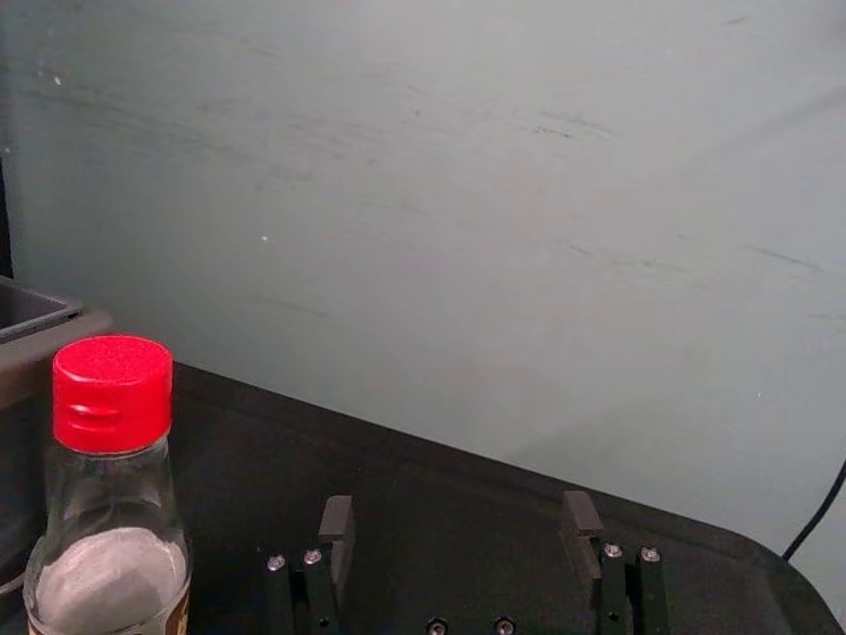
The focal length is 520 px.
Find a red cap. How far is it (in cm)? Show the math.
Pixel: (110, 377)
Edge pixels: (112, 336), (112, 453)
Apparent size = 453 - 336 = 117 px
Real size ≈ 3.3 cm
Depth = focal length × real size / apparent size = 520 × 3.3 / 117 = 14.7 cm
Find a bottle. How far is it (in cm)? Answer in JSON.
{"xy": [110, 561], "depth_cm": 16.4}
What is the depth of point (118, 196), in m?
0.734
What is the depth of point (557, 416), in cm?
72.5
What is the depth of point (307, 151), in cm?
66.6
